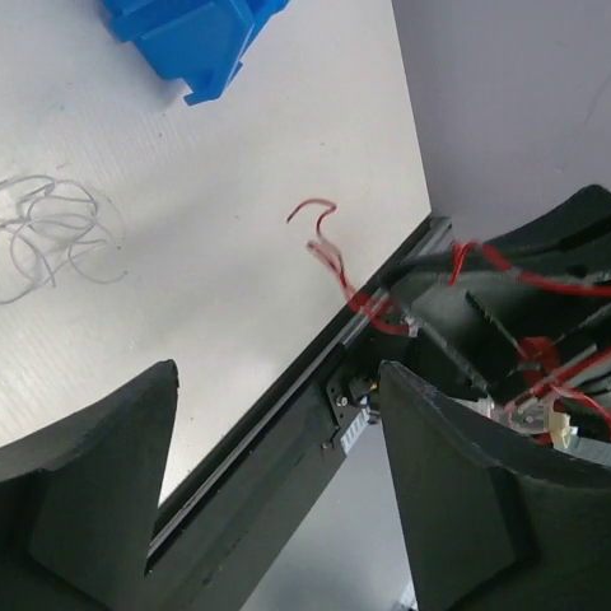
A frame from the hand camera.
The horizontal offset in the image from the tool tip to the blue divided bin located at (x=195, y=41) is 6 centimeters left.
Ignoring sideways offset, the blue divided bin located at (x=195, y=41) is ahead of the fingertips along the approach axis by 26 centimeters.
